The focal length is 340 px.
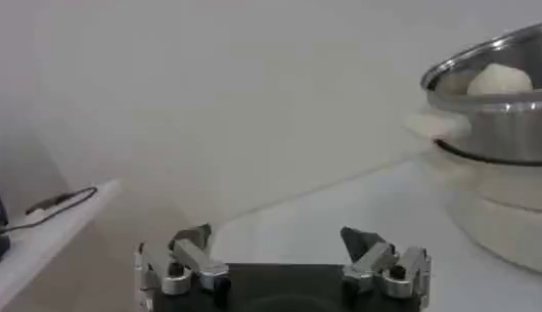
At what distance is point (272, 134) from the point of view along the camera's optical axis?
0.743 metres

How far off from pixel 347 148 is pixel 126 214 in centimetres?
56.3

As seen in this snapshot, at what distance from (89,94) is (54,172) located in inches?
8.99

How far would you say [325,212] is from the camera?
2.231 feet

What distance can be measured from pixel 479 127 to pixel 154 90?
60.9cm

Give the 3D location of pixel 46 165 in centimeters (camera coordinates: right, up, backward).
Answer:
(-54.7, -2.2, -80.0)

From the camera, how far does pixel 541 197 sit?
1.087 feet

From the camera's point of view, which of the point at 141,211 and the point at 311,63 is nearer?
the point at 311,63

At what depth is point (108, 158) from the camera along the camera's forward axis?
2.574 feet

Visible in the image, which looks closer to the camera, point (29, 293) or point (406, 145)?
point (406, 145)

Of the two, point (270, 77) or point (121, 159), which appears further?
point (121, 159)

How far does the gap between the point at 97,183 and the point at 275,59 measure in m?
0.522

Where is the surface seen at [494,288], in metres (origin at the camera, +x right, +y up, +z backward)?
(0.254, -0.151, -0.392)

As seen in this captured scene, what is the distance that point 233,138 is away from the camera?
752 mm

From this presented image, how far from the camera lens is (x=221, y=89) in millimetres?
714

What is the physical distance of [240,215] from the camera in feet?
2.674

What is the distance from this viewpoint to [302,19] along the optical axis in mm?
655
